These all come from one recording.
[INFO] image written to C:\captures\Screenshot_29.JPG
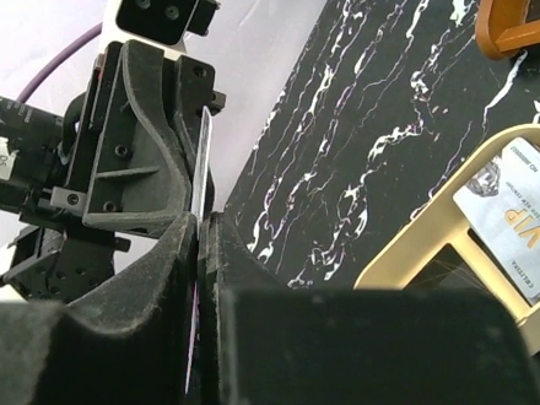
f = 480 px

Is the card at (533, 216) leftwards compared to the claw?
No.

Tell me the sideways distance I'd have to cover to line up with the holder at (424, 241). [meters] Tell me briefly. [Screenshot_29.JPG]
0.153 m to the right, roughly.

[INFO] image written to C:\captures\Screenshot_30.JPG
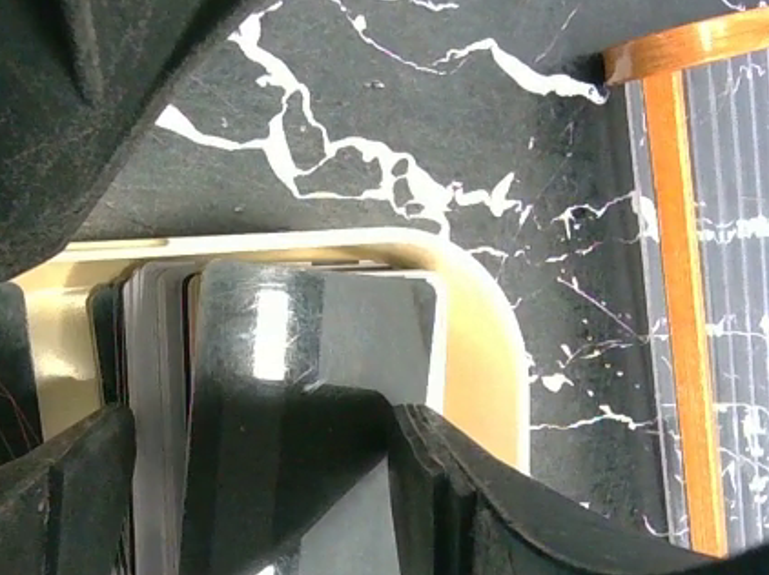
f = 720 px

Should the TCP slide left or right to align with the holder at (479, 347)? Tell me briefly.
right

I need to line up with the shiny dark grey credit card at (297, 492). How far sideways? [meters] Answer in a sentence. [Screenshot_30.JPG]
That's 0.008 m to the right.

